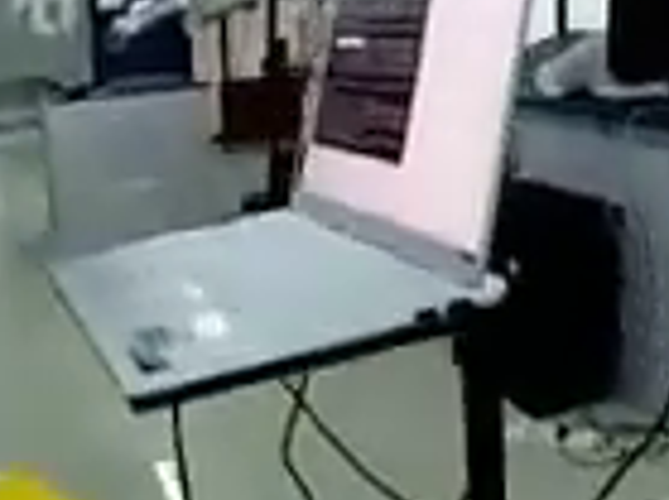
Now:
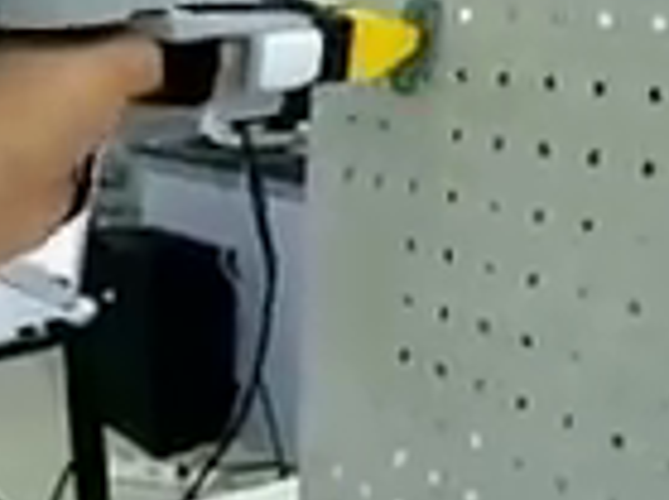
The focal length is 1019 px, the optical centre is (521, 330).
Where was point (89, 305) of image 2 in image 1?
[497, 283]
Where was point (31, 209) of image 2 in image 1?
moved
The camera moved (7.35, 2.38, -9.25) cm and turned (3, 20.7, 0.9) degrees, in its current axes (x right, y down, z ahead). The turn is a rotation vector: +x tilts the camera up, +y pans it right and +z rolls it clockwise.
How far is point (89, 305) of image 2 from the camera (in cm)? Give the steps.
Same point in image 1: (497, 283)
Lens distortion: too large to triangulate
Depth by eye ≈ 72.9 cm
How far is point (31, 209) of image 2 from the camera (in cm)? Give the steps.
Same point in image 1: it moved, so can't triangulate
Depth by eye ≈ 31.0 cm
